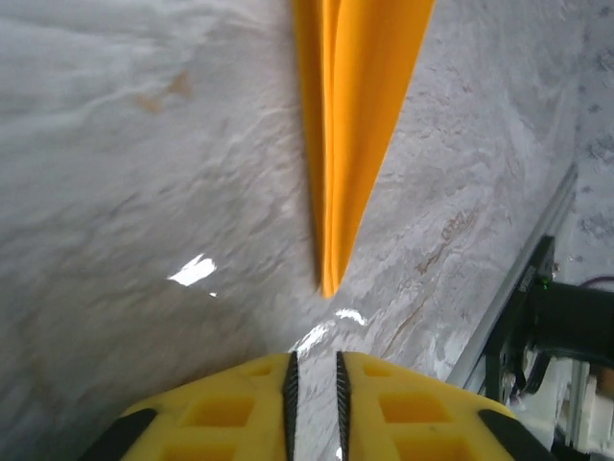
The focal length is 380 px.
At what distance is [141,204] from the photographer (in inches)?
2.64

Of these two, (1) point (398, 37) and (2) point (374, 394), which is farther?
(1) point (398, 37)

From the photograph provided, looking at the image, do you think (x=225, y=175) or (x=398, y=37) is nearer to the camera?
(x=225, y=175)

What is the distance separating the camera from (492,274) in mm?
255

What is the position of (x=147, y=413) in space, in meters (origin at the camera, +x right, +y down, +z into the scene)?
(-0.027, 0.030, 0.062)

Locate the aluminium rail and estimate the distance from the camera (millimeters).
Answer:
(497, 305), 277 millimeters

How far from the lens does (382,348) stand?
0.474ft

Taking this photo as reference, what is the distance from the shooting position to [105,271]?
2.51 inches

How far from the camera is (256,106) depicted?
0.084 metres

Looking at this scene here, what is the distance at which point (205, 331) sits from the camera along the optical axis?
81 millimetres

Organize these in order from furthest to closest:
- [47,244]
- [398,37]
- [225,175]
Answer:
[398,37]
[225,175]
[47,244]

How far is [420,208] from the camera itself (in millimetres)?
155

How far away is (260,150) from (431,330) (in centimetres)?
13.5

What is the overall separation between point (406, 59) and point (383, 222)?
0.053 m

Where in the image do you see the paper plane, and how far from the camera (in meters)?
(355, 96), 0.105 meters

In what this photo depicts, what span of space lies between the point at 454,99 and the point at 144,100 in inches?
5.68

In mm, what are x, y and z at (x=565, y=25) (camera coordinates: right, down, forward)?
(237, -192, 348)

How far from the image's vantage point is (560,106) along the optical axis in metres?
0.376

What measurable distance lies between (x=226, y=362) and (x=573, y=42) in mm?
480
